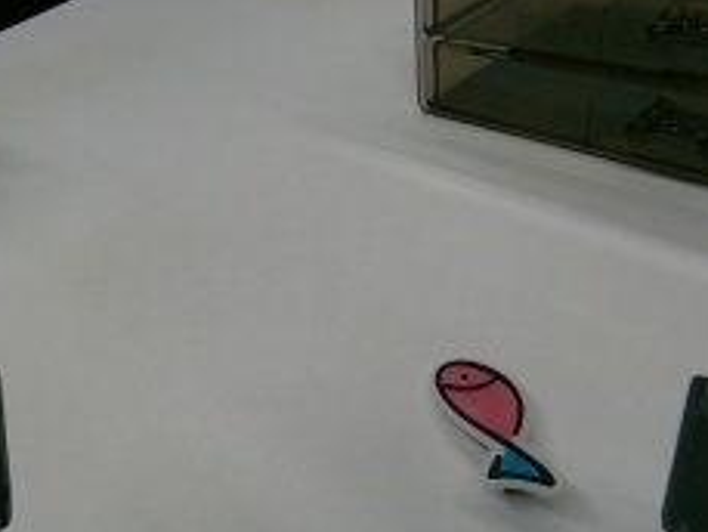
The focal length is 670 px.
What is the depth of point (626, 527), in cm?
15.5
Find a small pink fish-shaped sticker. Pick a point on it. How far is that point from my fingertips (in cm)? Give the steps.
Where the fingertips would meet: at (321, 379), depth ≈ 11.2 cm
Small pink fish-shaped sticker: at (480, 394), depth ≈ 18.7 cm
Forward = object depth - fingertip depth = 18.7 - 11.2 = 7.5 cm
Right of the fingertips ≈ 5.0 cm
Down from the fingertips ≈ 0.9 cm
Straight-line distance = √(forward² + right² + down²) = √(7.5² + 5.0² + 0.9²) = 9.1 cm
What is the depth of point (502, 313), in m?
0.213
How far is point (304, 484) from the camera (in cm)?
18.3
